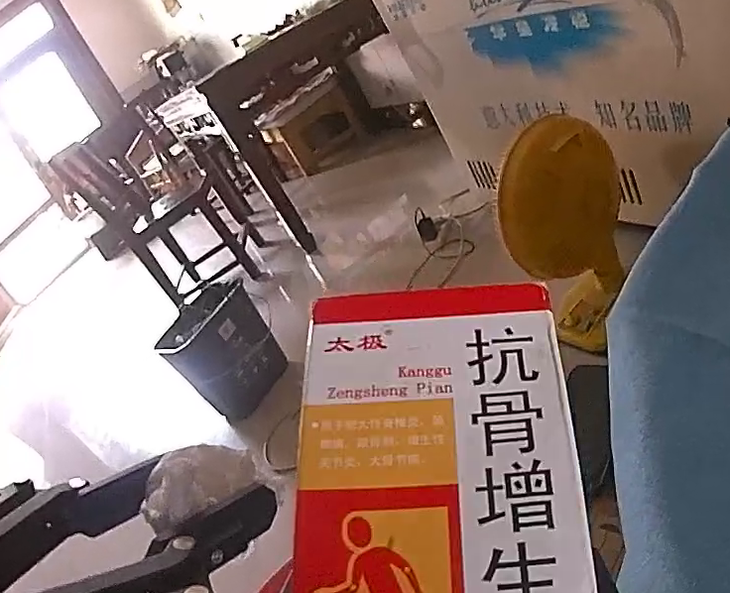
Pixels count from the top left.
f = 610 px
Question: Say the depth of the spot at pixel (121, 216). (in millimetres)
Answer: approximately 2532 millimetres

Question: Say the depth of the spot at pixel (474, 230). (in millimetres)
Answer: approximately 1868 millimetres

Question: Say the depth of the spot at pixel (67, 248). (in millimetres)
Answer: approximately 4781 millimetres

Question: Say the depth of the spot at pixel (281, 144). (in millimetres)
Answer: approximately 3348 millimetres

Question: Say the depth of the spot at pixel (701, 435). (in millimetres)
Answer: approximately 259 millimetres

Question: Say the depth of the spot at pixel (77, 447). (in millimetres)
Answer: approximately 2250 millimetres

